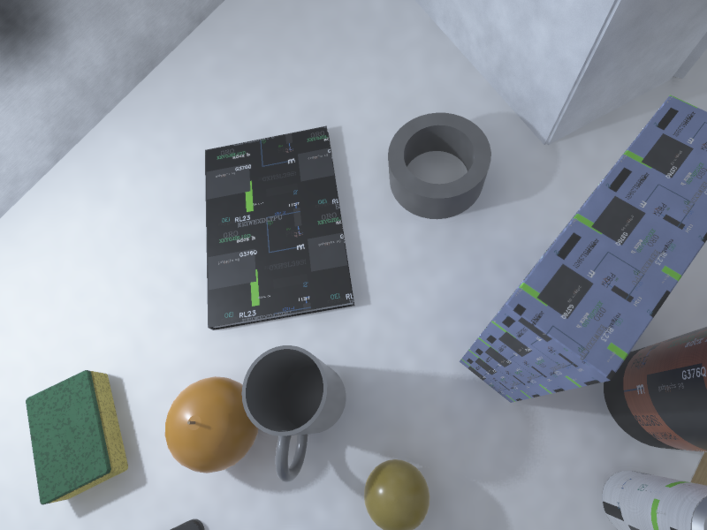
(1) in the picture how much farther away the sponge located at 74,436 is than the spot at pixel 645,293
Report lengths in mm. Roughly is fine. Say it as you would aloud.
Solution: One hundred ninety-three millimetres
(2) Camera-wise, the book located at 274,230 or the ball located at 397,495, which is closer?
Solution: The ball
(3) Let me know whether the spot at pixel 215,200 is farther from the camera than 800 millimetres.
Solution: No
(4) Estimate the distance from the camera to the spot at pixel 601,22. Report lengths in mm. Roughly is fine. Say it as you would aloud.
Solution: Three hundred fifty-four millimetres
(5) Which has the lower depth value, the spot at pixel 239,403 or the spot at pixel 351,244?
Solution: The spot at pixel 239,403
